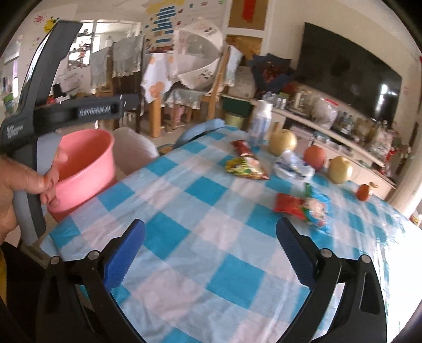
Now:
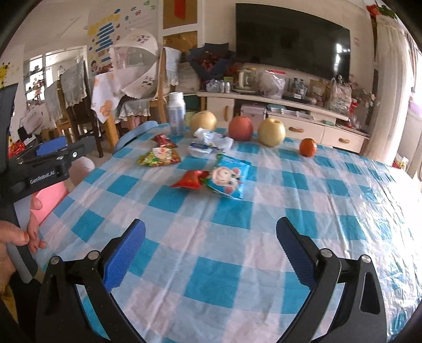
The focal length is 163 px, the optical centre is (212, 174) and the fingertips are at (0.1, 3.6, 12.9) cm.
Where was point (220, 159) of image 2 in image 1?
[310, 189]
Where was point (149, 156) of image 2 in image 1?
[242, 166]
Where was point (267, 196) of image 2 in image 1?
[341, 234]
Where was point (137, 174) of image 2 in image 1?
[223, 180]
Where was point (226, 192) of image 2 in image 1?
[318, 225]
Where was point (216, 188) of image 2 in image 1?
[311, 219]
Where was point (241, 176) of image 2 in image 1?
[327, 211]
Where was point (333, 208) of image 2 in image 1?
[377, 253]
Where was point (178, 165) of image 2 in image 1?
[266, 183]
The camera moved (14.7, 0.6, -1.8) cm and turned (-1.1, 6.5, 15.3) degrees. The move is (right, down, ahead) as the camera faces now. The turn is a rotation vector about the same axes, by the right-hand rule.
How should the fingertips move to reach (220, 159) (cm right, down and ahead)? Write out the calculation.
Same point in image 1: (310, 189)
Lens distortion: too large to triangulate
Depth by eye: about 31.6 cm
Right of the camera = (x - centre x) * depth / focal length = (220 - 212) * 31.6 / 163 = 1.6 cm
Down from the camera = (y - centre y) * depth / focal length = (159 - 174) * 31.6 / 163 = -2.9 cm
From the fingertips = (right, down, depth) - fingertips = (1.6, -2.9, 31.6) - (0.1, 3.6, 12.9) = (1.5, -6.5, 18.7) cm
Would the fingertips close on that exact spot? no
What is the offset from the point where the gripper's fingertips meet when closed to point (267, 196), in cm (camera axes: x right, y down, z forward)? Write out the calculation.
Same point in image 1: (341, 234)
Lens distortion: too large to triangulate
Depth by eye: about 27.1 cm
Right of the camera: about 9.6 cm
Down from the camera: about 3.8 cm
From the fingertips = (right, down, depth) - fingertips = (9.6, 3.8, 27.1) - (0.1, 3.6, 12.9) = (9.5, 0.2, 14.2) cm
Would the fingertips close on that exact spot? no
